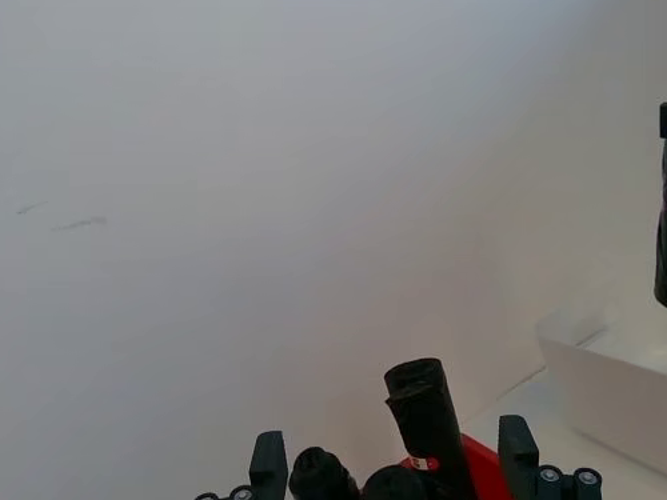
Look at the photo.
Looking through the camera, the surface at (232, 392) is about 19 inches away.
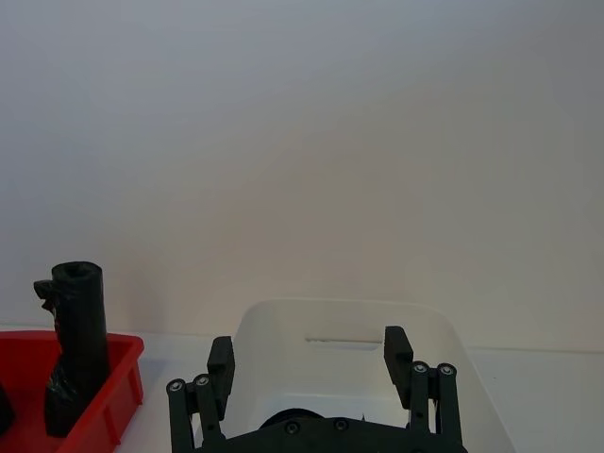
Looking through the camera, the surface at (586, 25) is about 13 inches away.
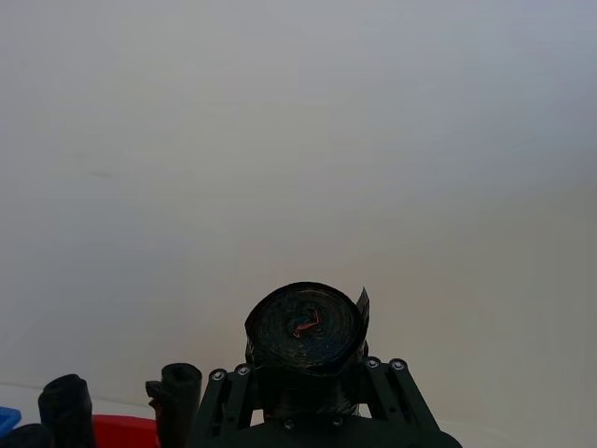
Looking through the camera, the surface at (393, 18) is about 14 inches away.
